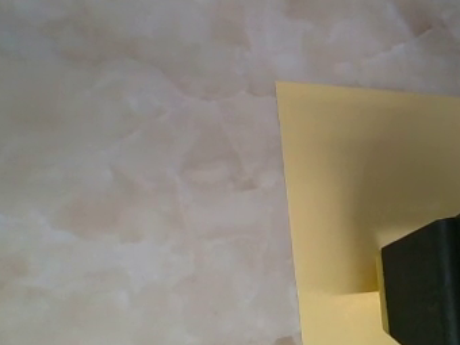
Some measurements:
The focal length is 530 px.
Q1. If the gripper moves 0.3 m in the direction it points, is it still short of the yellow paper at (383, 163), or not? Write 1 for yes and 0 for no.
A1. 0

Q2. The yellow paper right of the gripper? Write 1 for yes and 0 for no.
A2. 1

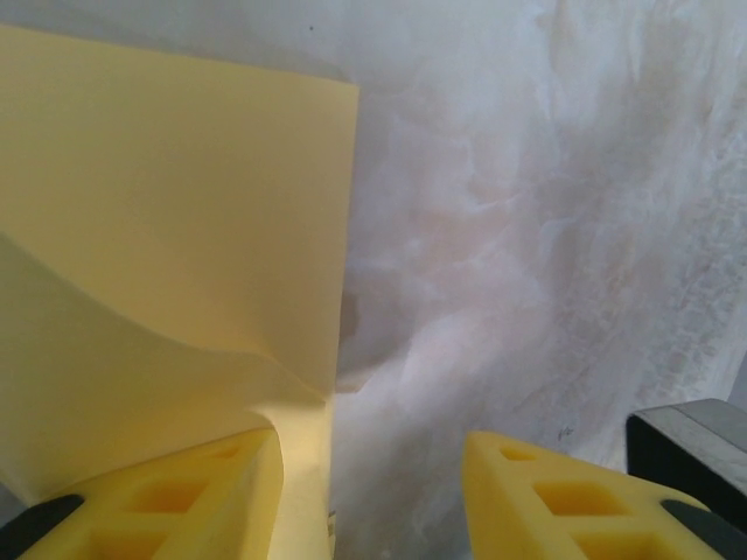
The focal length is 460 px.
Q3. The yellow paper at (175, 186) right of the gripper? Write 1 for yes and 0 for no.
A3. 0

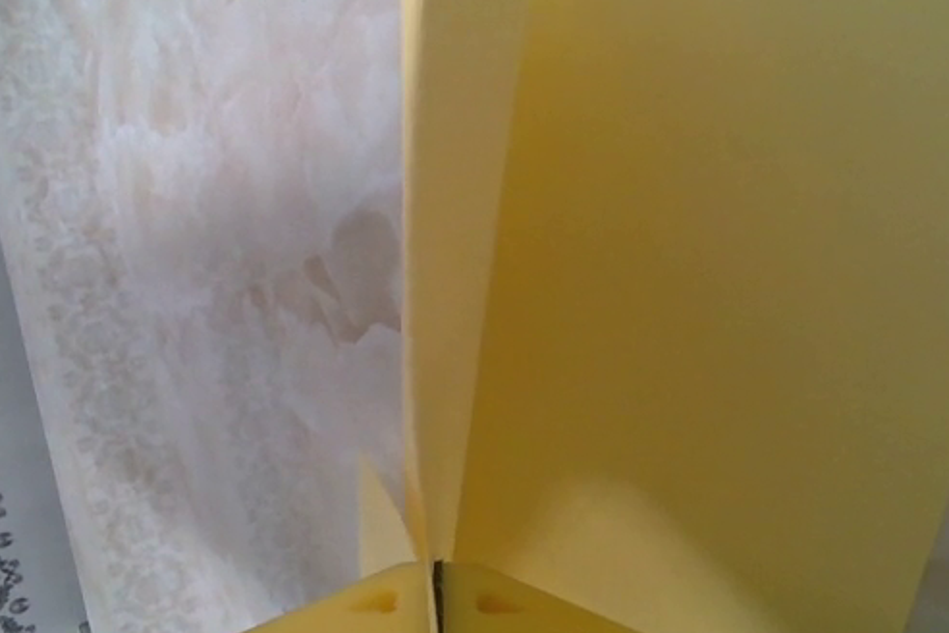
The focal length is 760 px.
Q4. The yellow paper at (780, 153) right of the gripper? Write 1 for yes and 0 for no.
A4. 1

